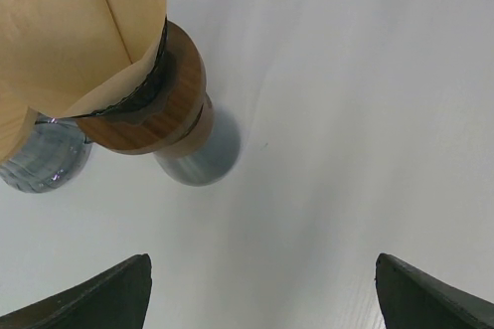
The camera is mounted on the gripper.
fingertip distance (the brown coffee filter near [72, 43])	19.0 cm
